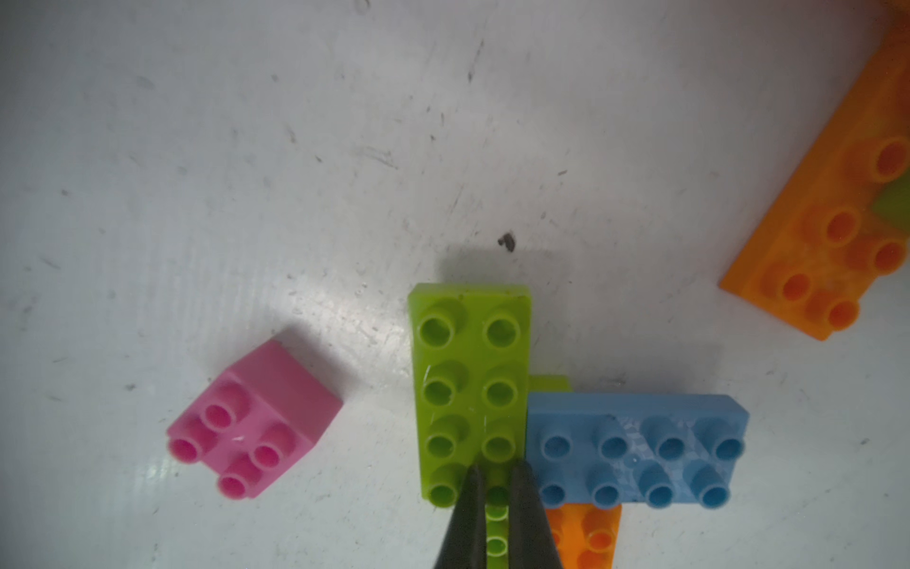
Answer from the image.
Prompt: A puck slides from the blue brick at [636, 448] horizontally toward the left border of the image. Will it go over the image's central vertical line?
Response: Yes.

Prompt: If a cloth is pulled across the picture starting from the right edge, which gets covered first: the blue brick at [636, 448] or the lime brick at [469, 389]?
Response: The blue brick.

